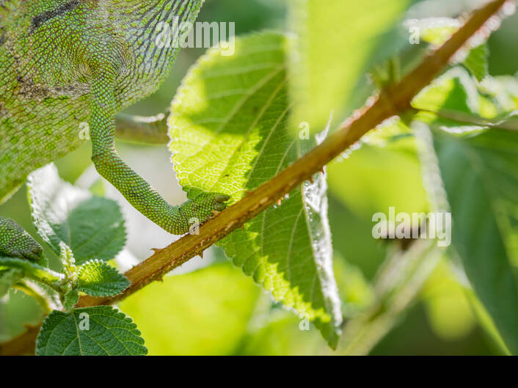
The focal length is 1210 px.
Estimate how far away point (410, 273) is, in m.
0.248
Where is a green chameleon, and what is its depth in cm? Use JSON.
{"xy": [54, 72], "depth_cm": 23.4}
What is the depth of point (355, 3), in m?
0.150
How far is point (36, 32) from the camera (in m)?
0.238
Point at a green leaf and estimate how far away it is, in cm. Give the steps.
Position in the image: (249, 155)
Endpoints: (211, 52), (332, 344)
Apparent span = sqrt((332 - 211)^2 + (344 - 52)^2) = 316 px
Physical span ≈ 5.0 cm
Distance from the camera = focal length * physical span / apparent span = 1210 * 5.0 / 316 = 19.1 cm
